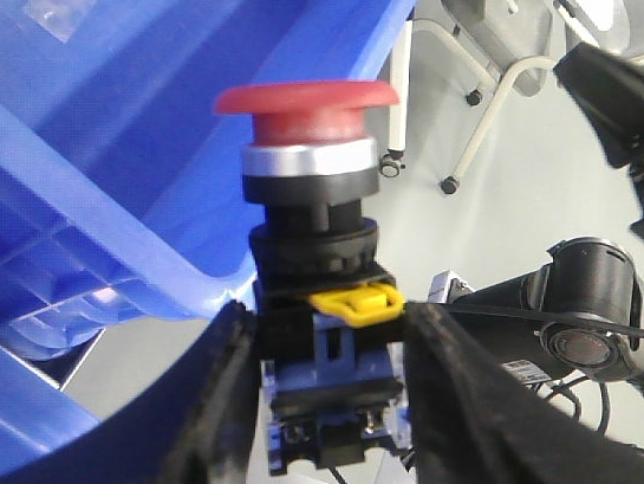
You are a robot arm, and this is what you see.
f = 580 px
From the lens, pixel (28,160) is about 171 millimeters away.
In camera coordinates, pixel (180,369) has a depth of 88 millimeters.
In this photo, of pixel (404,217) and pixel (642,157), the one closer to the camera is pixel (642,157).
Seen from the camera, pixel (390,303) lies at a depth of 110 millimeters.
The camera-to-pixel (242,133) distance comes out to 384 millimeters.
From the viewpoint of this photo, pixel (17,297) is 255 millimeters away.
